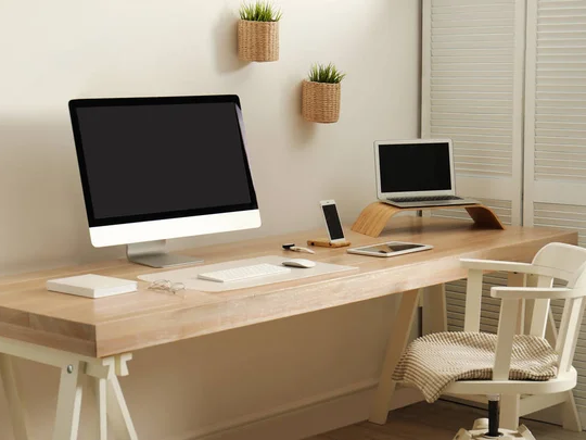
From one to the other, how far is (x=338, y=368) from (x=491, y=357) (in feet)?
3.88

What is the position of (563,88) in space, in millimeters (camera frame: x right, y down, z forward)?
(1016, -493, 3714)

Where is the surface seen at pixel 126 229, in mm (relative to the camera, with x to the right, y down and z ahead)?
(-468, 27, 2792)

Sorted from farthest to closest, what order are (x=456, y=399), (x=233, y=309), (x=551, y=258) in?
1. (x=456, y=399)
2. (x=551, y=258)
3. (x=233, y=309)

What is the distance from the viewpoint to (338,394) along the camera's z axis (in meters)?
3.87

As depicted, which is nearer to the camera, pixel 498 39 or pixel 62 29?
pixel 62 29

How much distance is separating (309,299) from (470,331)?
2.02 feet

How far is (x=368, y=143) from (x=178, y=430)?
1.39 meters

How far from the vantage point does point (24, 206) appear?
2.87 m

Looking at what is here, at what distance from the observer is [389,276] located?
2942 mm

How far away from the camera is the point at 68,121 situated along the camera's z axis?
296 centimetres

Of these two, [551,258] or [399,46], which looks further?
[399,46]

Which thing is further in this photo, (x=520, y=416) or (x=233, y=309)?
(x=520, y=416)

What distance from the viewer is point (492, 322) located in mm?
3970

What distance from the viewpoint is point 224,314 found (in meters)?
2.49

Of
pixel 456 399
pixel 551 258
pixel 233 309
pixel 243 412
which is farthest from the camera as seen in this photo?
pixel 456 399

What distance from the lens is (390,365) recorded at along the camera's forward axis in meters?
3.86

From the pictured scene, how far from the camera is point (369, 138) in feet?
13.0

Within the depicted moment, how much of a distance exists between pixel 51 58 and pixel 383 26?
1.56 meters

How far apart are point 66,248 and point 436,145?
1.51 metres

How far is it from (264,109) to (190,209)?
70 centimetres

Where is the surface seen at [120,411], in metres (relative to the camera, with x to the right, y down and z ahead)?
(-0.44, 0.48, 2.51)

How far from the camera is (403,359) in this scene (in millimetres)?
2850
